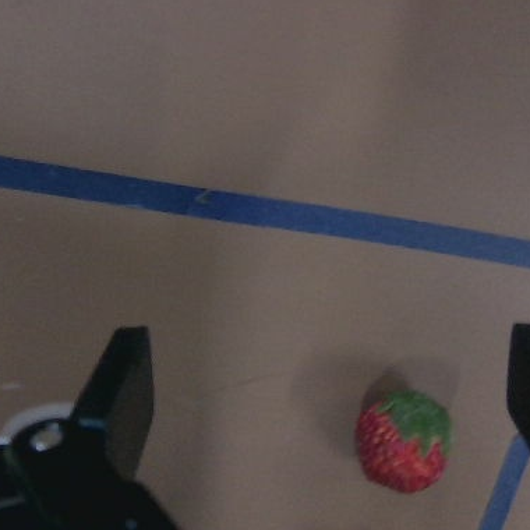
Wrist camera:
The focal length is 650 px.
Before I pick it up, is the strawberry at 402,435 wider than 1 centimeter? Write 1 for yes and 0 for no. 1
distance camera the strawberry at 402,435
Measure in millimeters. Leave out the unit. 209
